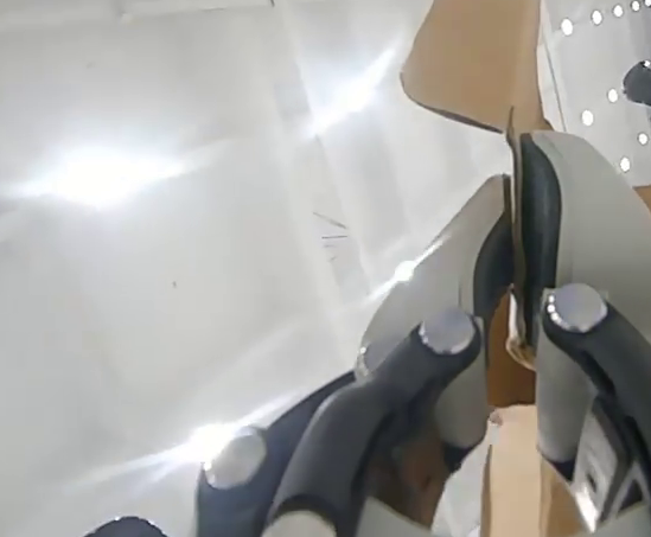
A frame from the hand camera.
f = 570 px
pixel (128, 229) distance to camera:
13.6 ft
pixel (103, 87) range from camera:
13.5 ft
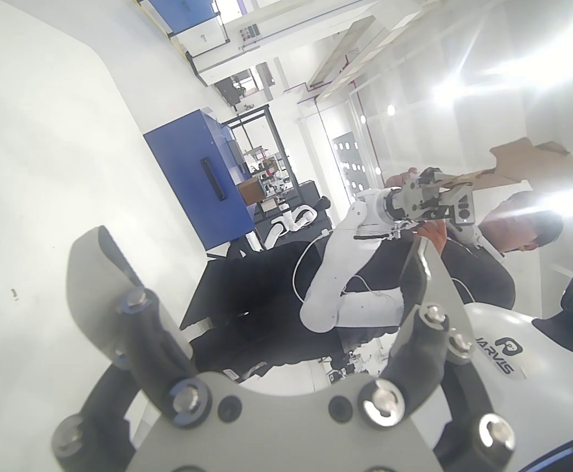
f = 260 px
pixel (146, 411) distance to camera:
1.1 ft
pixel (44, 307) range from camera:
0.9 ft
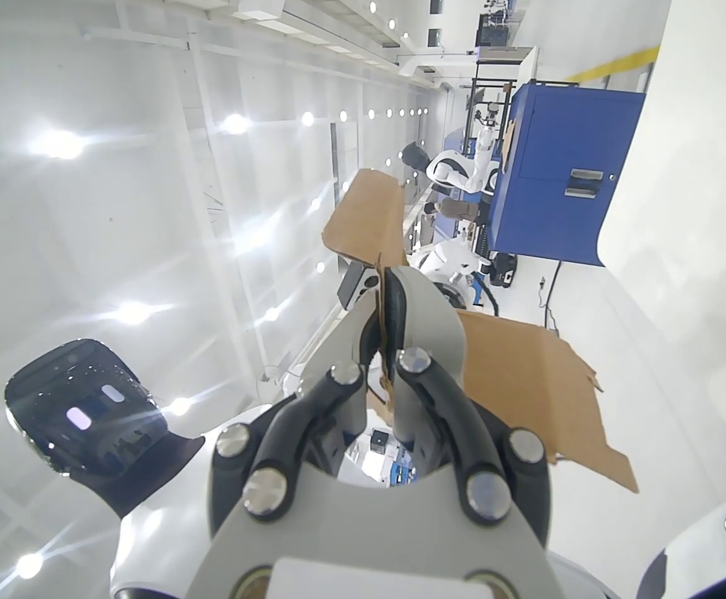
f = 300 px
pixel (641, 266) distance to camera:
1.4 ft
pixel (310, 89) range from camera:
17.7 ft
